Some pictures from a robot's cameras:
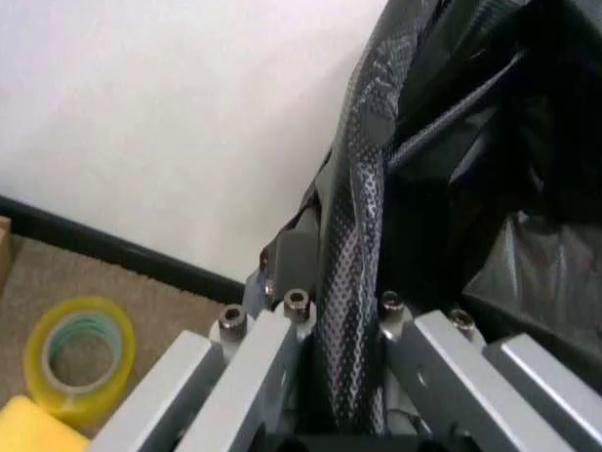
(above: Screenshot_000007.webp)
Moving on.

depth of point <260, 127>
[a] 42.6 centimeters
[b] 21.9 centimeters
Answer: [a]
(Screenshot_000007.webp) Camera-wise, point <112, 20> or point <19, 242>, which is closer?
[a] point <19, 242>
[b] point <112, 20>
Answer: [b]
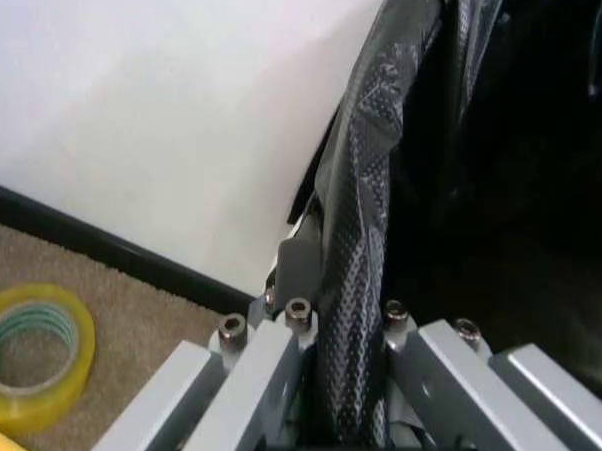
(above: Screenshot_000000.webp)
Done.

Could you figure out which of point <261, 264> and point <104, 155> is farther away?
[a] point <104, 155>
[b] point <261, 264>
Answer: [b]
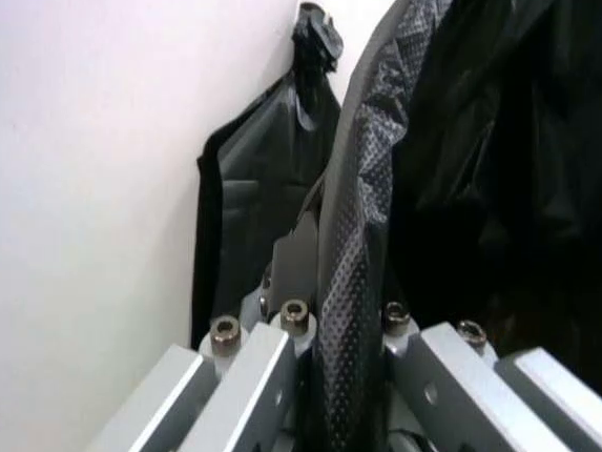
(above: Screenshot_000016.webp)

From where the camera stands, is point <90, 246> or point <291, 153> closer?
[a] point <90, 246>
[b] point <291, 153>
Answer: [a]
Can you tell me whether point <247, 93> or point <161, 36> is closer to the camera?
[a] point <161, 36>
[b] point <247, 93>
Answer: [a]
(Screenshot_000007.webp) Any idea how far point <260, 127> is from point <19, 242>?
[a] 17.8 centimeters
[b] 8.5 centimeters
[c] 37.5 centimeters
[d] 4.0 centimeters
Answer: [c]
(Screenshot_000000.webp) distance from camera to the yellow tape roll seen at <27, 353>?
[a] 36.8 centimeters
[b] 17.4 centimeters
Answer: [a]
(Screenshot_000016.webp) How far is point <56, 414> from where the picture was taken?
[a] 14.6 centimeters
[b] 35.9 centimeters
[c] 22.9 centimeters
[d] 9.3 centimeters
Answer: [b]
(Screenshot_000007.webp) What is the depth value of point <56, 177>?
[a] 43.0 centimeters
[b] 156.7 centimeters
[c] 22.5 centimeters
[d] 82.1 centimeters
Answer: [a]
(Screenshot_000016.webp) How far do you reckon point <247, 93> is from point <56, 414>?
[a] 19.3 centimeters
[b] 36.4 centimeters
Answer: [b]
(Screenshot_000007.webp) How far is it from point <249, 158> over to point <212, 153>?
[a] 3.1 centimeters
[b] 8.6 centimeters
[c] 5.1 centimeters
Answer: [c]
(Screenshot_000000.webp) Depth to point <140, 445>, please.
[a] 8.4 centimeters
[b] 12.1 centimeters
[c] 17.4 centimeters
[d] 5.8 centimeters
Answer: [d]
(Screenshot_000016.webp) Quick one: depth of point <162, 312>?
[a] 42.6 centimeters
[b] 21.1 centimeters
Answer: [a]
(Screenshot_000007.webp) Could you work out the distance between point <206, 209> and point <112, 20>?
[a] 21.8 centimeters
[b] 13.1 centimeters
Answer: [a]
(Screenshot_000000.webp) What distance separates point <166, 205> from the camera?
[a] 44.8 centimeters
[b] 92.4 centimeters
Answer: [a]
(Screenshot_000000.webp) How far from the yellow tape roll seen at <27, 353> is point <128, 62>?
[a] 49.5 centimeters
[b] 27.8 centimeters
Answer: [b]
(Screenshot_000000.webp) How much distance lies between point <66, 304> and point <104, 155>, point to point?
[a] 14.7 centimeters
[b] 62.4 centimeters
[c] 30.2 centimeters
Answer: [a]
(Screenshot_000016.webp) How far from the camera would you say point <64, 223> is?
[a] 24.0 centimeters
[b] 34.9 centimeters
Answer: [b]
